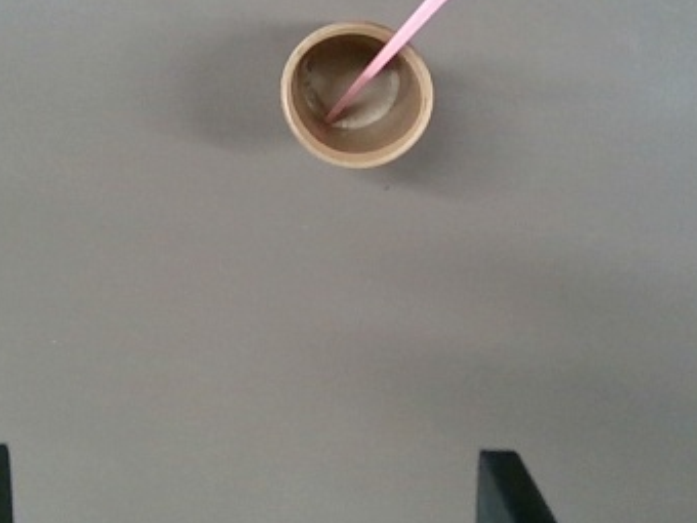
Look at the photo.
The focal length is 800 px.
> Compute the distance along the gripper's forward axis from the finger tips to the tan cup. (Unit: meters) Format: JSON
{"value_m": 0.322}
> What lateral correction lines the TCP up with the tan cup (meters)? Format: JSON Positive means right.
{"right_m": 0.058}
> Which vertical way does the arm shift, in its camera's picture, to aim straight at the tan cup? Format: JSON
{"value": "up"}
